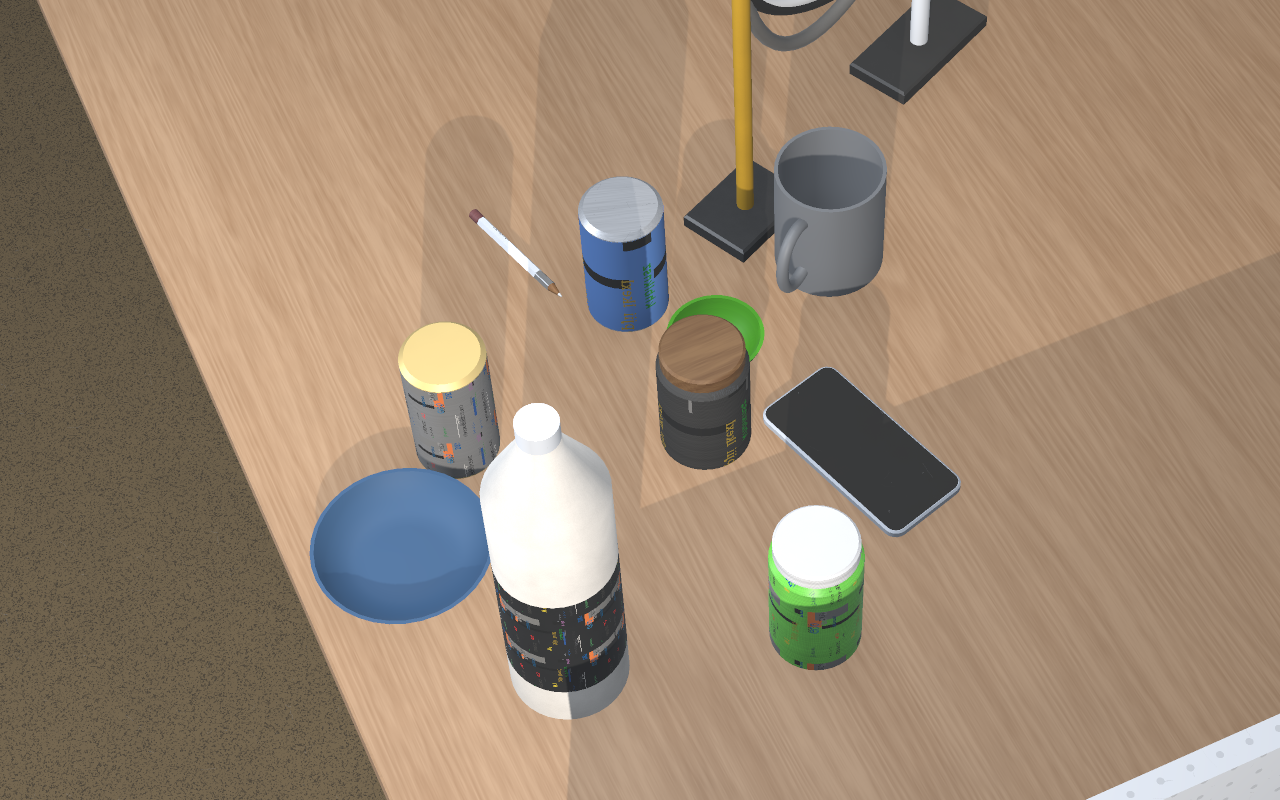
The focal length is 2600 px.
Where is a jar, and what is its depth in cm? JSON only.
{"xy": [816, 587], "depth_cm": 180.6}
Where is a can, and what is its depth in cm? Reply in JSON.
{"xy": [624, 253], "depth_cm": 200.4}
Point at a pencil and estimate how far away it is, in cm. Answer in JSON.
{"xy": [514, 251], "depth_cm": 213.4}
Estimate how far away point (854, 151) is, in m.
2.078
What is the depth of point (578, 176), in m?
2.189
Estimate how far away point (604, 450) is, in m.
2.024
